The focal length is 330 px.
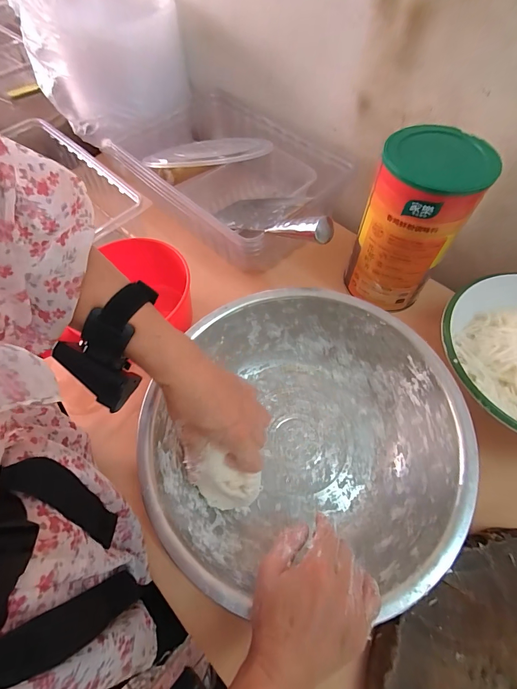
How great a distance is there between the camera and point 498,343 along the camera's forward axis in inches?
15.79

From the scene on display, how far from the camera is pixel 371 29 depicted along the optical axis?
43.9 cm

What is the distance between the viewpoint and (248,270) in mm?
580

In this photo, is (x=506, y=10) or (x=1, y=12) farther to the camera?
(x=1, y=12)

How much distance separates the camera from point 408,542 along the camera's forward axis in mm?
326

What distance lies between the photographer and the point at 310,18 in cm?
52.0

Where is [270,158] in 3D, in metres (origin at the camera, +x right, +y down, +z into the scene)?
(0.024, -0.362, 0.638)

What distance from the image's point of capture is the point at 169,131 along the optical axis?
0.644 metres

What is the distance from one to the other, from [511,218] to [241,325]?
1.345ft

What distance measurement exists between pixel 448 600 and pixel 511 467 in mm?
198

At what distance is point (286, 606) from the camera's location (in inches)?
9.64

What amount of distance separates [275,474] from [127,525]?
17.9 cm

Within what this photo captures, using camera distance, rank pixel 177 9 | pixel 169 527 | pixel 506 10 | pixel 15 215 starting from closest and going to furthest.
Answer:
pixel 15 215 < pixel 169 527 < pixel 506 10 < pixel 177 9

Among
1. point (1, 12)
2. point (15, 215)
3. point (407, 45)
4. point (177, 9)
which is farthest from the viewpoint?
point (1, 12)

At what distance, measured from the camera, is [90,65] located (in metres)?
0.555

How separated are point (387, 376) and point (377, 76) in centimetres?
42.6

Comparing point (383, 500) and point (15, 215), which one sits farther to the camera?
point (383, 500)

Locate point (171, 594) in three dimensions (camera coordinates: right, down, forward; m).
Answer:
(-0.099, 0.284, 0.372)

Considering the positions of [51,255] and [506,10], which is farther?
[506,10]

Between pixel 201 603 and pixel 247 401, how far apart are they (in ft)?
0.790

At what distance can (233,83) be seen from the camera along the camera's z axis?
0.645 metres

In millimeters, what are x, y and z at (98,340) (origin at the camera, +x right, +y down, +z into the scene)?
(-135, -3, 276)

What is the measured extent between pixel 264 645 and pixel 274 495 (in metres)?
0.176
